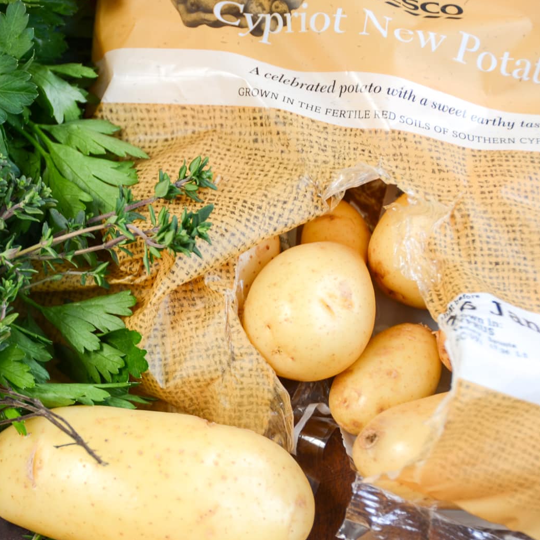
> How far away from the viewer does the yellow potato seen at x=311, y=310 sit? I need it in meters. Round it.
0.37m
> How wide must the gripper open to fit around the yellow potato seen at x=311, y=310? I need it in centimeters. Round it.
4cm
